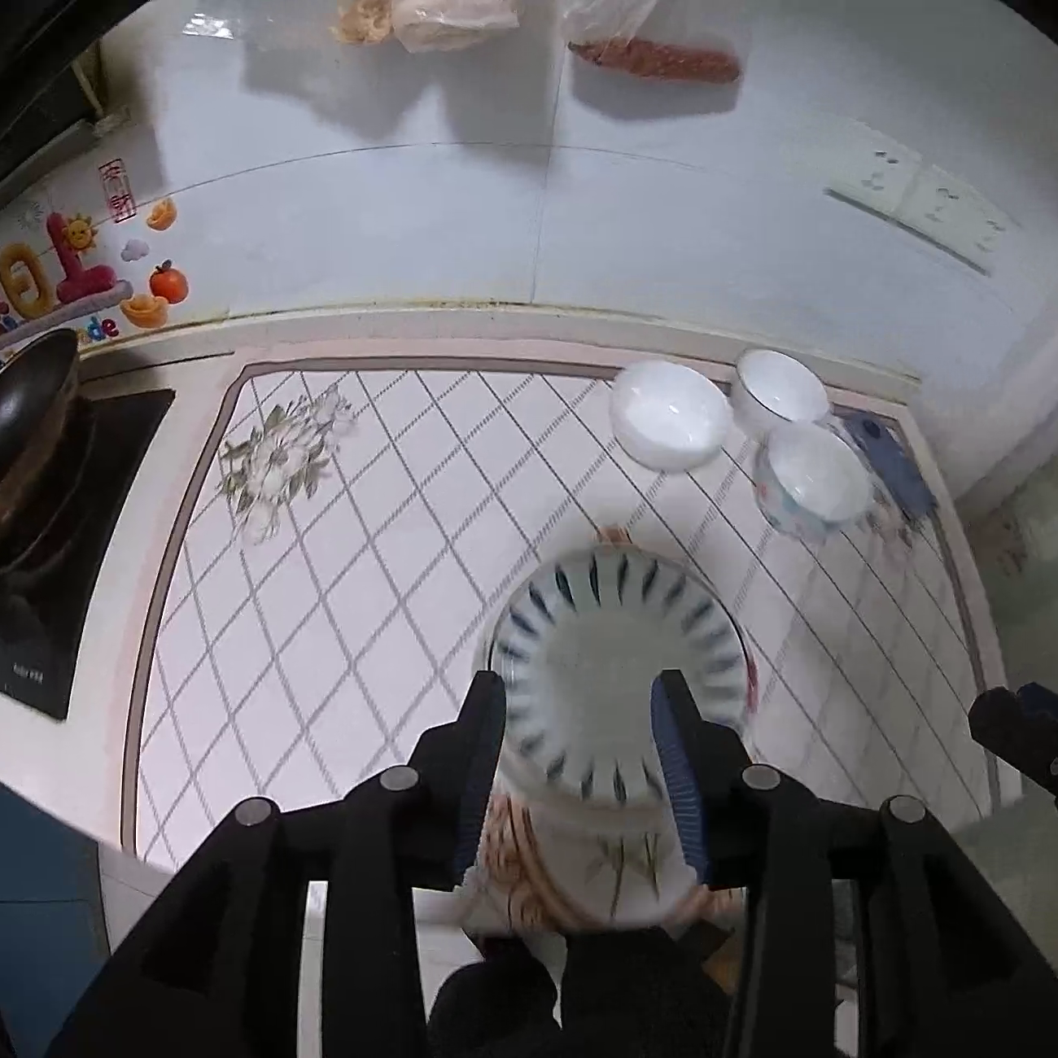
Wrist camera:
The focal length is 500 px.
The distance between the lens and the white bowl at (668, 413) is 17 in.
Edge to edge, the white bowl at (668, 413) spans 4 in.
